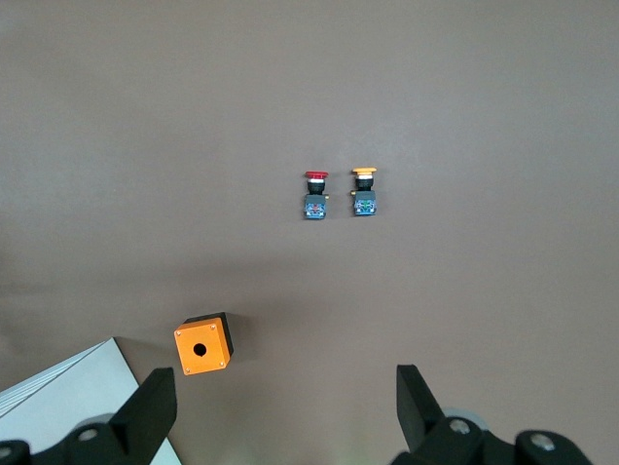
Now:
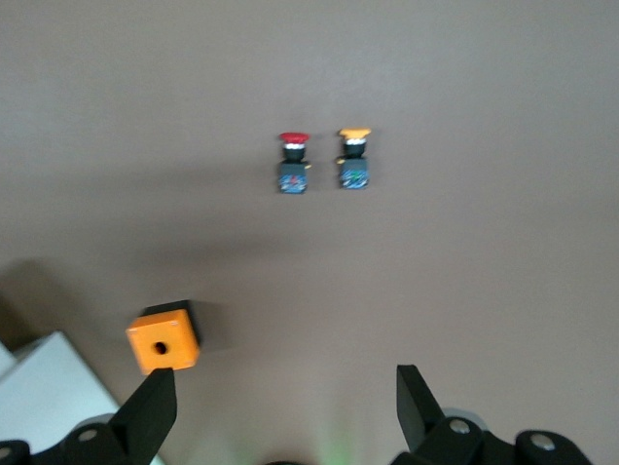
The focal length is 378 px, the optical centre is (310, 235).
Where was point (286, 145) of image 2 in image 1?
[310, 180]
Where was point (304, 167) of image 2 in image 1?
[324, 197]
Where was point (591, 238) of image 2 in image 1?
[573, 260]
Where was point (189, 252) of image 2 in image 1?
[228, 270]
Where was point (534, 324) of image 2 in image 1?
[532, 340]
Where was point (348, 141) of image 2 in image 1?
[360, 177]
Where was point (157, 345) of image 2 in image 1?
[196, 347]
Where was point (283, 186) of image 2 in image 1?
[307, 213]
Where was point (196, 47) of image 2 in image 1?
[243, 109]
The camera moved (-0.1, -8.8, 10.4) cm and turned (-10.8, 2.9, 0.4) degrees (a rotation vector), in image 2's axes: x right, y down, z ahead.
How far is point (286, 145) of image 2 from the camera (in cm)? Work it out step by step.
Same point in image 1: (310, 180)
Lens distortion: small
Corrected for the turn = (310, 180) rotated by (10.8, -2.9, -0.4) degrees = (290, 104)
Parallax in y = 104 - 145 = -41 px
Pixels from centre = 104 - 235 = -131 px
Depth = (focal length × move down - pixels from centre × move ahead) / parallax = (378 × (-8.8) - (-131) × 10.4) / (-41) = (-3326.4 - (-1362.4)) / (-41) = -1964 / (-41) = 47.9 cm
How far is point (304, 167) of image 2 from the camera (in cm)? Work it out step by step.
Same point in image 1: (324, 197)
Lens distortion: small
Corrected for the turn = (324, 197) rotated by (10.8, -2.9, -0.4) degrees = (304, 123)
Parallax in y = 123 - 167 = -44 px
Pixels from centre = 123 - 235 = -112 px
Depth = (focal length × move down - pixels from centre × move ahead) / parallax = (378 × (-8.8) - (-112) × 10.4) / (-44) = (-3326.4 - (-1164.8)) / (-44) = -2161.6 / (-44) = 49.1 cm
